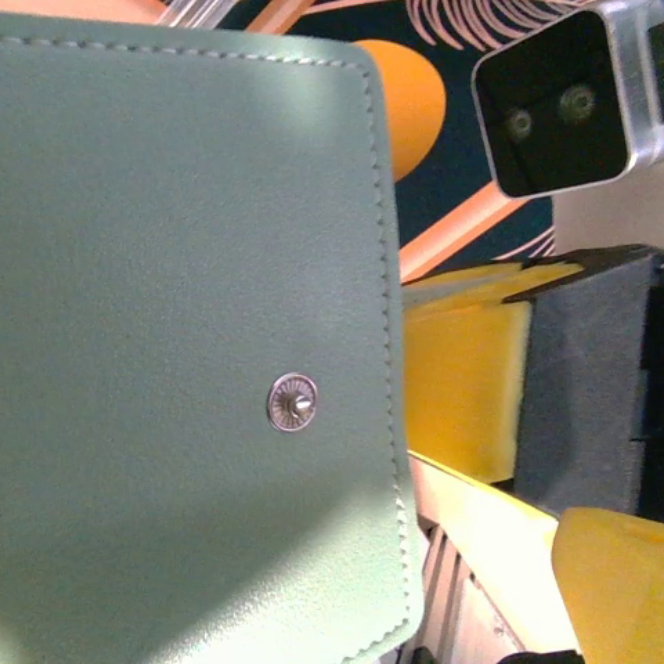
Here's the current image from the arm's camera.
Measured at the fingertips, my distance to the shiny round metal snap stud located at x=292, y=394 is 2.8 centimetres.
